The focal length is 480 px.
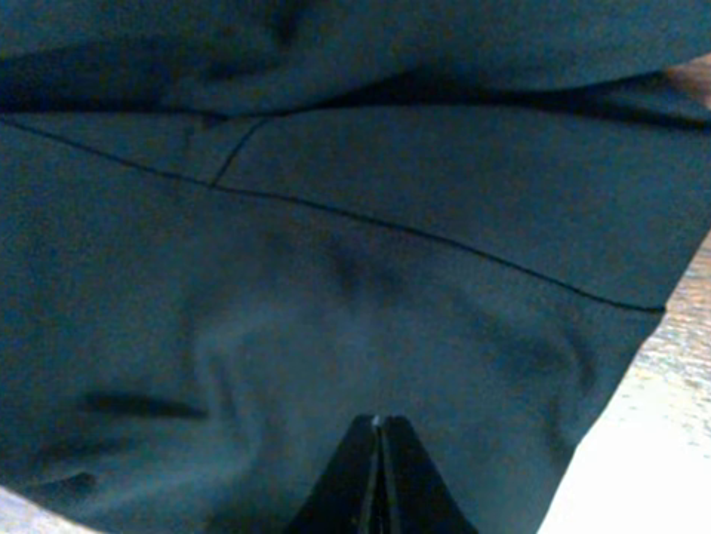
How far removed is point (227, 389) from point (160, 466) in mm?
37

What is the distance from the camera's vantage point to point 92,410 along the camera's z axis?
164mm

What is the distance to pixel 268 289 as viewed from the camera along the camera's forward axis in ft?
0.474

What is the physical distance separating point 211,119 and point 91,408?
104 mm

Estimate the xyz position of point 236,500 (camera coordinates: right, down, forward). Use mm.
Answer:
(-39, 77, 160)

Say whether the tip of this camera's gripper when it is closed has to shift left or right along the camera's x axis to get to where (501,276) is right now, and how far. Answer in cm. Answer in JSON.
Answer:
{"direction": "right", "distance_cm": 3.5}

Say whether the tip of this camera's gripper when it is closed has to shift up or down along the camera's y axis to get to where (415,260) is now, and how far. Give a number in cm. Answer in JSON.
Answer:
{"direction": "up", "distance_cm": 3.6}

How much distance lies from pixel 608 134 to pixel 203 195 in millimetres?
114

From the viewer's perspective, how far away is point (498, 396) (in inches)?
5.23

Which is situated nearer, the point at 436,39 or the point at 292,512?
the point at 436,39

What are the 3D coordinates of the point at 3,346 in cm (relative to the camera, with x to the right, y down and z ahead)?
(-12.0, 2.7, 16.9)

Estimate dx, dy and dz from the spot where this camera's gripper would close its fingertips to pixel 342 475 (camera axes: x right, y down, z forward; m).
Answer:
(-0.006, -0.005, -0.027)

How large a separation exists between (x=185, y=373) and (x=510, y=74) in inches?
5.09

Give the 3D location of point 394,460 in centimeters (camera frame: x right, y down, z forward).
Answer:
(0.6, 2.9, 7.2)

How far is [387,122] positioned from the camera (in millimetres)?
131

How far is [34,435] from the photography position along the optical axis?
0.168 metres

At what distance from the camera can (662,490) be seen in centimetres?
12.8

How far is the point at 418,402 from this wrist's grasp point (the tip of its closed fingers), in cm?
4.6

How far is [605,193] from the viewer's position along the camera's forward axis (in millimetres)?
119

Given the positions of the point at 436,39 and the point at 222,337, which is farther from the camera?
the point at 222,337

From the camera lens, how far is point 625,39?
113 mm

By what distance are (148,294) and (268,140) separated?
6.2 cm

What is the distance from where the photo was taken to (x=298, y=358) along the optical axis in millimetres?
146

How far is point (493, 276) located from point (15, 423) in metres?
0.167

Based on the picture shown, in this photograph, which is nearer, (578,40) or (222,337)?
(578,40)
